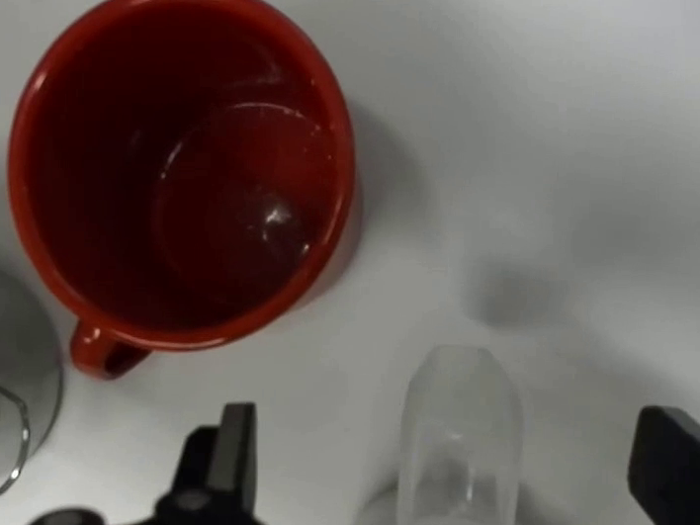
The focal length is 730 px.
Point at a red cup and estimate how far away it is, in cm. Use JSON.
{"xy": [180, 165], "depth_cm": 26.7}
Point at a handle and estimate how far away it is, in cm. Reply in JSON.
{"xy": [105, 358], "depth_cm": 21.6}
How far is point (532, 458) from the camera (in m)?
0.255
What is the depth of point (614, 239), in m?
0.243
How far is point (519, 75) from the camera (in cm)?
24.4
